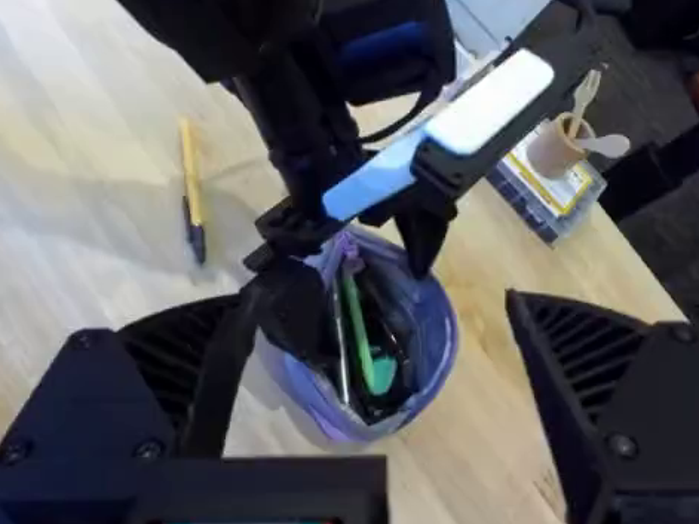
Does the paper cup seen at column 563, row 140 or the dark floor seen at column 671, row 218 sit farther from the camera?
That would be the dark floor.
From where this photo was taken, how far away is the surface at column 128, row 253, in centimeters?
46.3 cm.
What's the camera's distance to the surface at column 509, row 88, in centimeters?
The depth is 24.7 cm.
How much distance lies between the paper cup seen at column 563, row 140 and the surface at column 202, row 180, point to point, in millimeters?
About 397 mm.
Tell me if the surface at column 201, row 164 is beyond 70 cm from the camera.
no
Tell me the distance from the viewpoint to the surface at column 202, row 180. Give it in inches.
The depth is 20.3 in.
